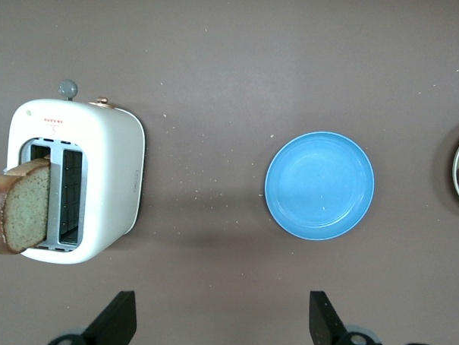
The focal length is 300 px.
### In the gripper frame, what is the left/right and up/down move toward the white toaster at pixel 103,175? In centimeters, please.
17.4 cm left, 5.6 cm up

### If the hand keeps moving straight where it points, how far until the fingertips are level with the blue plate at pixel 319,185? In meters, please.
~0.386 m

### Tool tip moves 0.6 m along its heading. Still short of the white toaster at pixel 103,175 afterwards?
no

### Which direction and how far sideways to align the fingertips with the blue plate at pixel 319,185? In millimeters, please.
153 mm right

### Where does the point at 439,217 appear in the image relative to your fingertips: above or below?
above

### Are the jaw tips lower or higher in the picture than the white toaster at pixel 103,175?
lower

